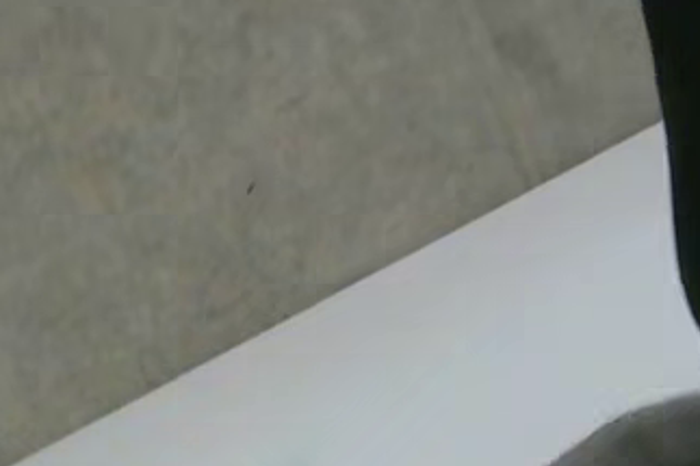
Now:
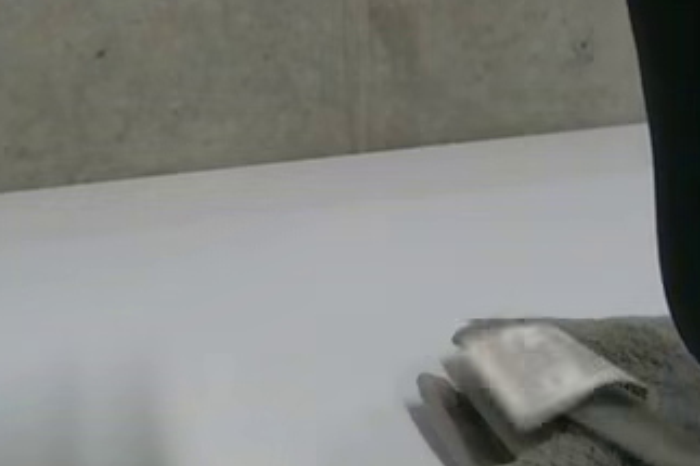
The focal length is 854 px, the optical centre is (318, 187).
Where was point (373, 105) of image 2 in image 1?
[532, 133]
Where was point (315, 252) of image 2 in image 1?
[592, 314]
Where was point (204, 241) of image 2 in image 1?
[461, 344]
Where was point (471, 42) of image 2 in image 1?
[604, 33]
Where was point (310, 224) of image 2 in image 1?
[556, 283]
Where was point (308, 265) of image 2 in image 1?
[599, 332]
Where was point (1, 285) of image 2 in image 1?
out of view
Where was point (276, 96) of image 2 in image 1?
[435, 163]
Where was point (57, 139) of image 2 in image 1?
[240, 289]
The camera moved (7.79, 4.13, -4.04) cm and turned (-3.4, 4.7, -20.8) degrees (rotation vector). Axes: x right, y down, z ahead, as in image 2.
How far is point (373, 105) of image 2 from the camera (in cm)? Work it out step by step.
Match in image 1: (532, 133)
Lens distortion: small
Without the rotation = (532, 133) rotated by (3.4, -4.7, 20.8) degrees = (475, 150)
Disparity in x = 475 - 373 = 102 px
Pixels from centre = 475 - 318 = 157 px
Depth = (focal length × move right - pixels from centre × move ahead) / disparity = (854 × 7.79 - 157 × (-4.04)) / 102 = (6652.66 - (-634.28)) / 102 = 7286.94 / 102 = 71.4 cm
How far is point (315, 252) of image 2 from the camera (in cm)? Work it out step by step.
Match in image 1: (592, 314)
Lens distortion: small
Without the rotation = (592, 314) rotated by (3.4, -4.7, 20.8) degrees = (464, 335)
Disparity in x = 464 - 315 = 149 px
Pixels from centre = 464 - 318 = 146 px
Depth = (focal length × move right - pixels from centre × move ahead) / disparity = (854 × 7.79 - 146 × (-4.04)) / 149 = (6652.66 - (-589.84)) / 149 = 7242.5 / 149 = 48.6 cm
